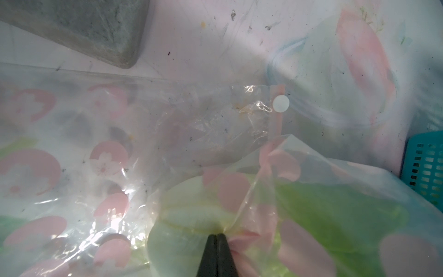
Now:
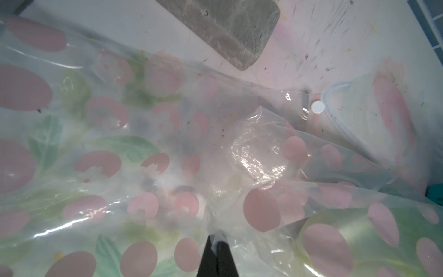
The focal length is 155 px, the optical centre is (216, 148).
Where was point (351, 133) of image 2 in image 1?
[311, 107]
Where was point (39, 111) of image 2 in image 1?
out of view
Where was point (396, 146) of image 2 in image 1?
[370, 105]
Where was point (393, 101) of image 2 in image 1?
[364, 48]
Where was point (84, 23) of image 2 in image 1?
out of view
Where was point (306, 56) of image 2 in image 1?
[233, 15]
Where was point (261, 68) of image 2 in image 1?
[162, 55]
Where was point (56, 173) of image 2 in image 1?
out of view
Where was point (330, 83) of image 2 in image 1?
[275, 47]
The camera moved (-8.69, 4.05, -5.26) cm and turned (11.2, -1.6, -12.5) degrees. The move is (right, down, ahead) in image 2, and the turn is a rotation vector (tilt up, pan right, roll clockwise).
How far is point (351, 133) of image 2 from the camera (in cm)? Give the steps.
In image 1: (311, 107)
Lens distortion: small
Corrected for the turn = (311, 107) rotated by (-11.2, 1.6, 12.5) degrees = (319, 159)
Shift in x = 319 - 351 = -32 px
Pixels from centre = 319 - 216 = 103 px
Depth = (focal length * move right - pixels from centre * move ahead) / shift = (155 * (-8.69) - 103 * (-5.26)) / (-32) = (-1346.95 - (-541.78)) / (-32) = -805.17 / (-32) = 25.2 cm
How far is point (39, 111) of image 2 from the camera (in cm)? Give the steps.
In image 1: out of view, so can't triangulate
Estimated depth ≈ 13.3 cm
